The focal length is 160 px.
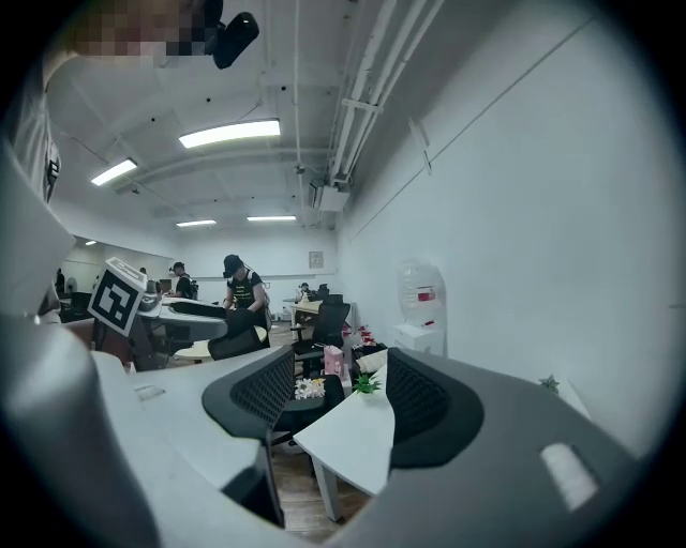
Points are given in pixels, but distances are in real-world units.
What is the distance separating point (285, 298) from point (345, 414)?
4735 millimetres

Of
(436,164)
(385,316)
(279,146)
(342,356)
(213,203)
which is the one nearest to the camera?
(436,164)

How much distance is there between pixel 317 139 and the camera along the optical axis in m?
2.288

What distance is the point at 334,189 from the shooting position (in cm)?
270.1

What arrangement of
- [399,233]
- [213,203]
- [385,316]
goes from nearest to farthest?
[399,233] → [385,316] → [213,203]

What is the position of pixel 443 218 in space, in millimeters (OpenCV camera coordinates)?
(744, -357, 1030)

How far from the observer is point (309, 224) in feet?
16.353

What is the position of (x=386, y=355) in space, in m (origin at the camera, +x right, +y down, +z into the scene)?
(0.422, 0.796, 1.341)

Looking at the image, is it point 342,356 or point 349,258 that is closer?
point 342,356

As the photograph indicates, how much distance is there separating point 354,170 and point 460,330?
3.042 meters

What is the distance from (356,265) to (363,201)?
125.2 centimetres

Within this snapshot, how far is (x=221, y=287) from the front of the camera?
4417 mm

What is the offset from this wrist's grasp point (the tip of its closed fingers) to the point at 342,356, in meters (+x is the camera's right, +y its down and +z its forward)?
(0.031, 0.789, 1.321)

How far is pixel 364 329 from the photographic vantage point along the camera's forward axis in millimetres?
2320

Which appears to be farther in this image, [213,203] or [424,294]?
[213,203]

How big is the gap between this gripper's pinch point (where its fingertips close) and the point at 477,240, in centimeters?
106.4

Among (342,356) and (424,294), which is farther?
(342,356)

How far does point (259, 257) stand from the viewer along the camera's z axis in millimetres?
4750

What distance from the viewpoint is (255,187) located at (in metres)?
3.250

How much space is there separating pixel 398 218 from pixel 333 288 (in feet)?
12.528

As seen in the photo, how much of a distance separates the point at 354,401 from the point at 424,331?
0.742 m

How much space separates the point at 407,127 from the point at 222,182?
142.38 inches

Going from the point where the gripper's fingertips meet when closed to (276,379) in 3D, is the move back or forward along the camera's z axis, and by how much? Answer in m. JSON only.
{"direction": "back", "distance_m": 0.034}

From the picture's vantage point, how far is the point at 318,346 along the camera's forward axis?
5.843ft

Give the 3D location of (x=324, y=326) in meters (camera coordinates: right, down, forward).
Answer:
(-0.209, 0.782, 2.083)

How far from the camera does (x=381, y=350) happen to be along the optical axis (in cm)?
153.2

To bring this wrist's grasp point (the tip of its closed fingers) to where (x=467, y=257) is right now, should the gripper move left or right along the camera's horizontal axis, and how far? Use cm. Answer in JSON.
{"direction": "right", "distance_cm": 79.4}
